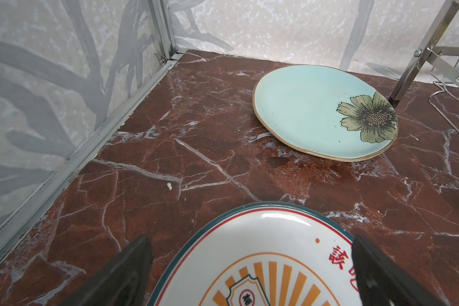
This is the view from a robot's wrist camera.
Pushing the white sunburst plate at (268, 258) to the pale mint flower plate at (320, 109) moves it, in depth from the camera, farther
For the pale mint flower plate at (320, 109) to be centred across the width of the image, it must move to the left.
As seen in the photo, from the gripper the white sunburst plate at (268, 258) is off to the right.
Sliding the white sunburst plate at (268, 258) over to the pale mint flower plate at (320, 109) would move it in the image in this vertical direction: up.
